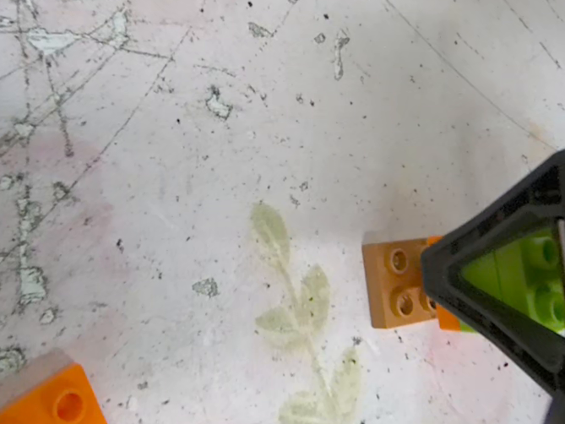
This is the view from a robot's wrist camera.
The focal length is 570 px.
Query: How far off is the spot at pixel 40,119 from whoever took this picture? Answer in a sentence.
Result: In this image, the depth of the spot at pixel 40,119 is roughly 18.4 cm.
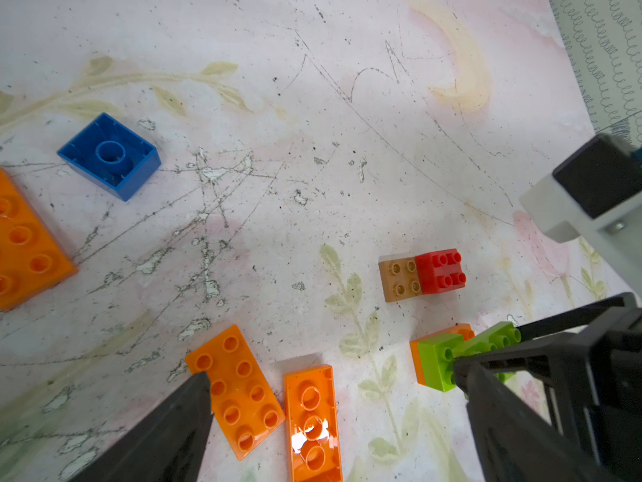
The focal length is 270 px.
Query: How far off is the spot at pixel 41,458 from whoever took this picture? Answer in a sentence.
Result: In this image, the depth of the spot at pixel 41,458 is roughly 14.1 cm.
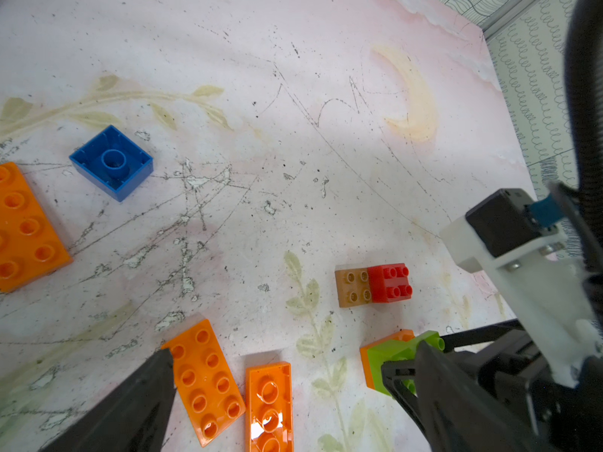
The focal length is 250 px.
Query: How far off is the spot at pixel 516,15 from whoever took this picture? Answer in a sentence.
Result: In this image, the depth of the spot at pixel 516,15 is roughly 59.6 cm.
